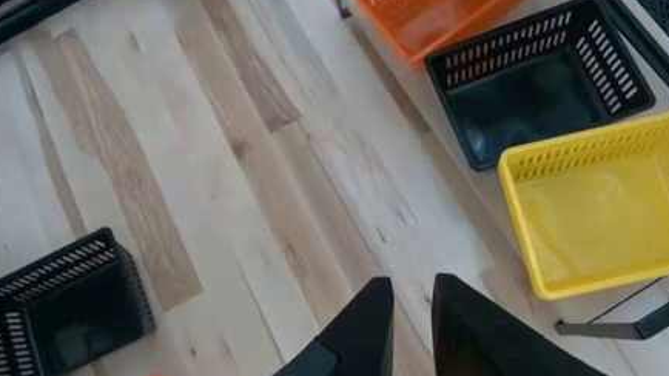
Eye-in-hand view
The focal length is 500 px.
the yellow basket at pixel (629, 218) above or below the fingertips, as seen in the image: above
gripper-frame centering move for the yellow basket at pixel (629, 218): 20.5 cm to the right, then 9.3 cm down
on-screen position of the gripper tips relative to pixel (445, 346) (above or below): above
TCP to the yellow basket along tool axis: 28.2 cm
